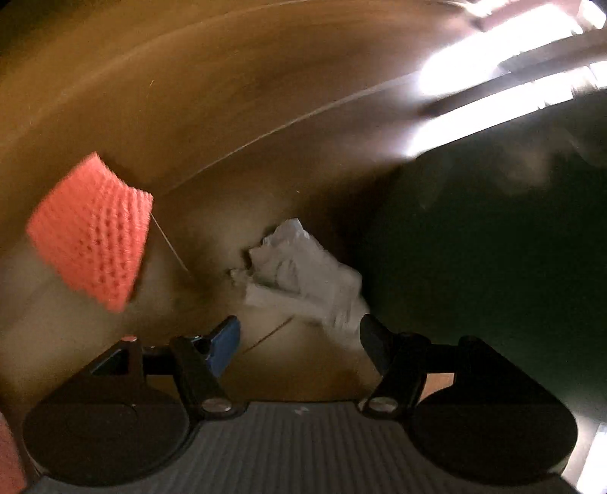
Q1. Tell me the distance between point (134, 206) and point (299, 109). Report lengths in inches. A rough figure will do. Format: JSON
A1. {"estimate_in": 6}

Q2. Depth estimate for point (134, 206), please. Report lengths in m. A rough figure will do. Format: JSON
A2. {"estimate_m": 0.15}

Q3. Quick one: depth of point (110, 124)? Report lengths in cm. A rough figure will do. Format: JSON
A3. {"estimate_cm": 16}

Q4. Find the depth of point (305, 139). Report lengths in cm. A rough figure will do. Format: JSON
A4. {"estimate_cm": 22}

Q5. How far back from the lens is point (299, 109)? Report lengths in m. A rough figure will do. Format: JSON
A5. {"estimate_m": 0.22}

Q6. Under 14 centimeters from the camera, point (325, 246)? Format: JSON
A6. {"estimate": false}

